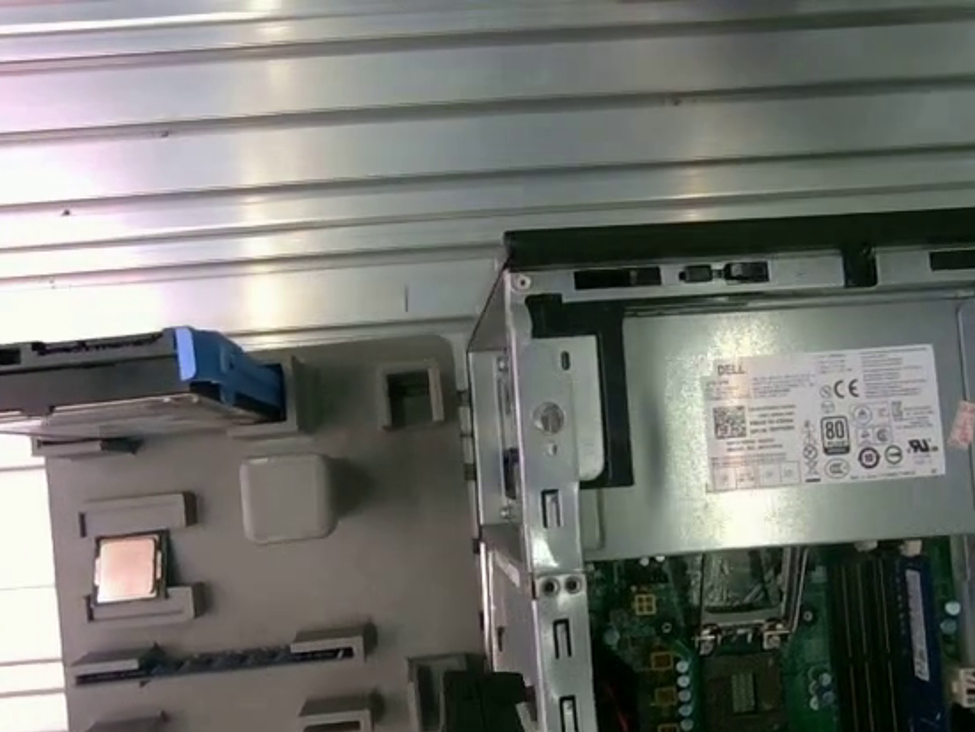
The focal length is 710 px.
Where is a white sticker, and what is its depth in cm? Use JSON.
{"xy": [821, 417], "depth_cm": 22.3}
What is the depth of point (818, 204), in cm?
39.1
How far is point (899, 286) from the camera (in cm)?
21.8
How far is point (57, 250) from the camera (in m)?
0.381
